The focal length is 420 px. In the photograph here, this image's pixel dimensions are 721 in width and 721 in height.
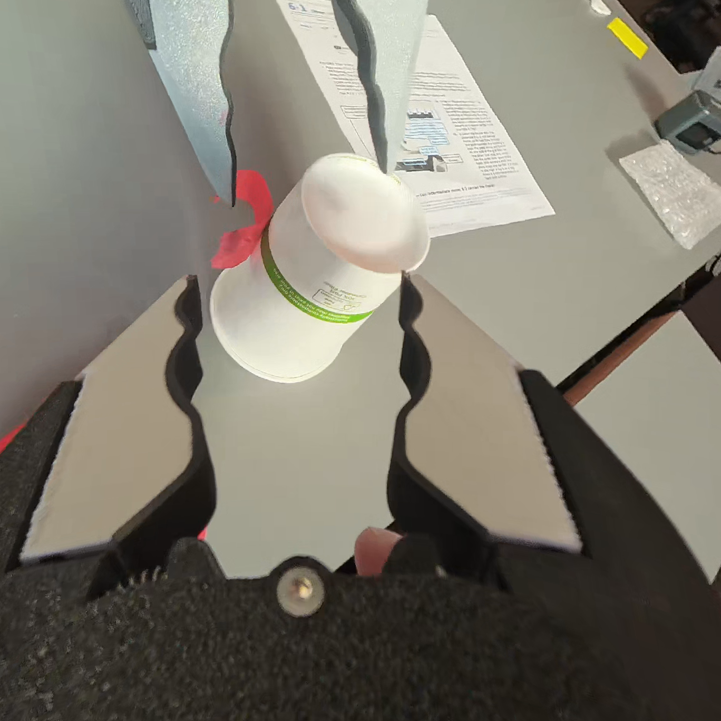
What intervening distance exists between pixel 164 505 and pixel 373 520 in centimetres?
20.4

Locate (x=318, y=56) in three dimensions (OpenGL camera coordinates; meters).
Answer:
(-0.041, 0.279, -0.359)

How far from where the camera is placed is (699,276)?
602 mm

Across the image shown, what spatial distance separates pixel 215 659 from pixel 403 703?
2.0 centimetres

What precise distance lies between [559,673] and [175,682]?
0.041 meters

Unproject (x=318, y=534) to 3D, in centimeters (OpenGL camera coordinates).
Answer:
(-2.5, -9.1, -23.7)

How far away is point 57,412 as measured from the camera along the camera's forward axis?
0.248 feet

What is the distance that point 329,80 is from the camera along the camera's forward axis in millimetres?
355

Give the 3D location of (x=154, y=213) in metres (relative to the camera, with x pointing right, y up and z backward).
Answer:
(-0.130, 0.093, -0.240)

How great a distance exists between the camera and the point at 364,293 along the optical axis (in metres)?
0.180

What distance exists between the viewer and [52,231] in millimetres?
208

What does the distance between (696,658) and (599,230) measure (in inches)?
19.92

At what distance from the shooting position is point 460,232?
0.373m

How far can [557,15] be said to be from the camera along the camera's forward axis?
0.651m

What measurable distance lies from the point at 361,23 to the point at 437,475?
0.486ft

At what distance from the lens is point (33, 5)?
0.778ft

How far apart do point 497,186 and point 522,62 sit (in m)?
0.250

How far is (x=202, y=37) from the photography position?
120mm
